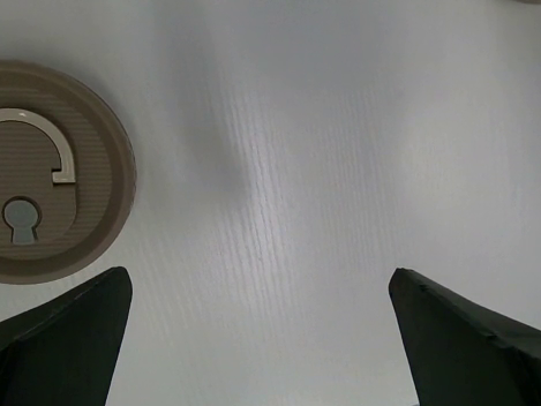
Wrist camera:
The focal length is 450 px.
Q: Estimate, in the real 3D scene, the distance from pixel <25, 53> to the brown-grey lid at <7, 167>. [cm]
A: 6.0 cm.
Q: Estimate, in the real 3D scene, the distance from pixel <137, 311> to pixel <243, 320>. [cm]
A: 6.7 cm.
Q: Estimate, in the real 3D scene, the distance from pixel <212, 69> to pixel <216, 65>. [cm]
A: 0.3 cm.
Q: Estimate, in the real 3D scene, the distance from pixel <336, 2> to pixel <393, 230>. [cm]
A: 14.8 cm.
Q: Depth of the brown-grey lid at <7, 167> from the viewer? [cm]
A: 22.6 cm.
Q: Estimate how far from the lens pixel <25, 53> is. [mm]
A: 233 mm.
